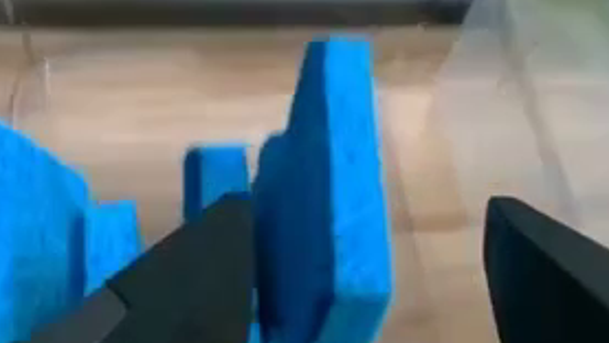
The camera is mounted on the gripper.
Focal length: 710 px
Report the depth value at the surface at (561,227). about 4 in
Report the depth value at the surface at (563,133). about 8 in
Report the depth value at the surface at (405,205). about 11 in
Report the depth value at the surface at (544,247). about 3 in
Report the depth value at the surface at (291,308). about 6 in
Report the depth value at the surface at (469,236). about 11 in
